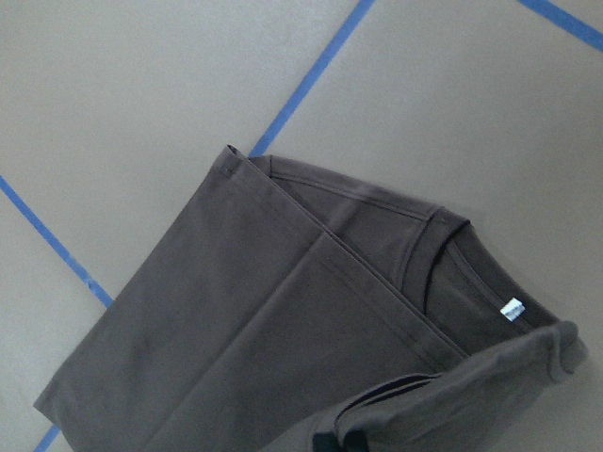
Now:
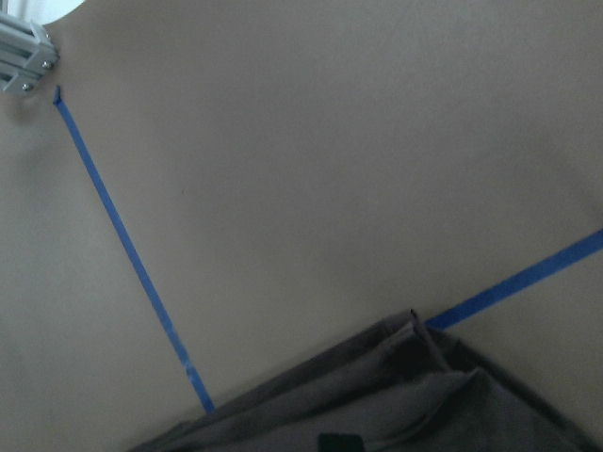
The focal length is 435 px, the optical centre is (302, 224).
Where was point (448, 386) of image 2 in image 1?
[273, 193]
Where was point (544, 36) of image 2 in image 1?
out of view
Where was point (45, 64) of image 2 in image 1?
out of view
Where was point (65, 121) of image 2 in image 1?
out of view
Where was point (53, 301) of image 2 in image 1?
out of view
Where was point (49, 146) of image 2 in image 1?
out of view
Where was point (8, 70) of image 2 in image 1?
out of view
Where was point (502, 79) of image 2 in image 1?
out of view
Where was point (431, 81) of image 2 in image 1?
out of view
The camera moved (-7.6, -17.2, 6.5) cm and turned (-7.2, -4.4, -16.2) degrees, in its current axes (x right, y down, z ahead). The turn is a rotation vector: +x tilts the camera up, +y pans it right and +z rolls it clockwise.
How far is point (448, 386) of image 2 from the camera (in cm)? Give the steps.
Match in image 1: (273, 193)
Lens distortion: small
With the camera's turn undone = (273, 193) rotated by (7.2, 4.4, 16.2) degrees = (324, 136)
Parallax in y = 136 - 386 = -250 px
Pixels from centre = 136 - 224 = -88 px
Depth = (focal length * move down - pixels from centre * move ahead) / parallax = (435 * (-17.2) - (-88) * 6.5) / (-250) = (-7482 - (-572)) / (-250) = -6910 / (-250) = 27.6 cm
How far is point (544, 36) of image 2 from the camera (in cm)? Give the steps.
Match in image 1: out of view, so can't triangulate
Depth ~ 26.0 cm
